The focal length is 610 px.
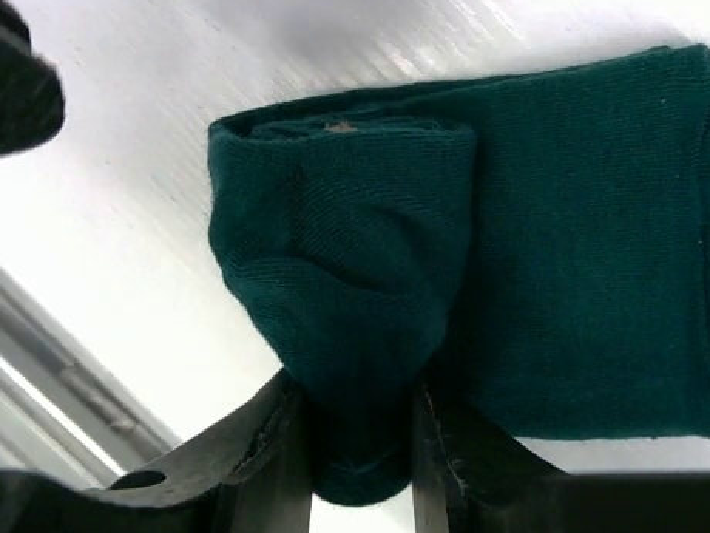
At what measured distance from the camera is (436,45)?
0.127 meters

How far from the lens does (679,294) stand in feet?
0.372

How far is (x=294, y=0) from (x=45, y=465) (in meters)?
0.209

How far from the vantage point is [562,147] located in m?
0.114

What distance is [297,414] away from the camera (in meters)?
0.105

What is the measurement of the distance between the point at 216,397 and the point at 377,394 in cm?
9.0

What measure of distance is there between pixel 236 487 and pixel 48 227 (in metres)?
0.153

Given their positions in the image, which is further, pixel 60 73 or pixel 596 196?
pixel 60 73

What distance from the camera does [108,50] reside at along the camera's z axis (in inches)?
6.25

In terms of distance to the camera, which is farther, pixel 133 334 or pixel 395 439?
pixel 133 334

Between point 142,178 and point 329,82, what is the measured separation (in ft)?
0.209

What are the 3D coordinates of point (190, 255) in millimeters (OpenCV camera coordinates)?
(-46, -3, 175)

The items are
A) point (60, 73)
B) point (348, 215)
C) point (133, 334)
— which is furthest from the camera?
point (133, 334)

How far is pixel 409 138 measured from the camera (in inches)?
4.20

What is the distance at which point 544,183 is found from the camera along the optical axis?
0.117 metres

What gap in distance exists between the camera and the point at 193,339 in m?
0.187

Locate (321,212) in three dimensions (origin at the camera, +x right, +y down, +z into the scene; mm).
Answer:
(-6, -9, 107)

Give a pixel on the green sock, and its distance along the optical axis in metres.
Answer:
[507,263], 0.123 metres
